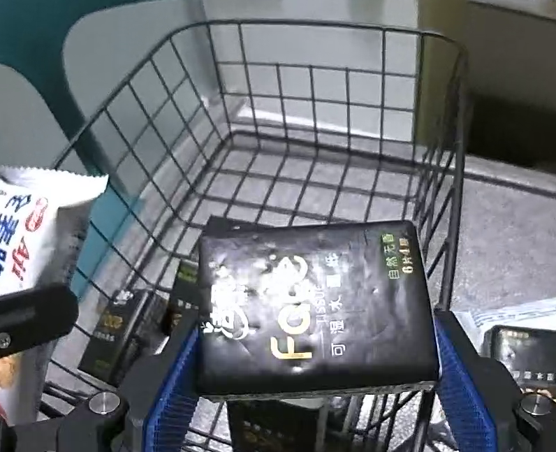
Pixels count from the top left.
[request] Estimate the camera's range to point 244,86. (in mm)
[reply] 998 mm
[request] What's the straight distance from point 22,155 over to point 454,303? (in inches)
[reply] 27.0 in
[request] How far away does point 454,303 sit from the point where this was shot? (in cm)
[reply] 23.8 cm
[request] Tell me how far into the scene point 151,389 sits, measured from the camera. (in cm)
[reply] 8.8 cm
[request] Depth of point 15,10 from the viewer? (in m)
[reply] 0.280 m
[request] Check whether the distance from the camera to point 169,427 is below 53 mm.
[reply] no
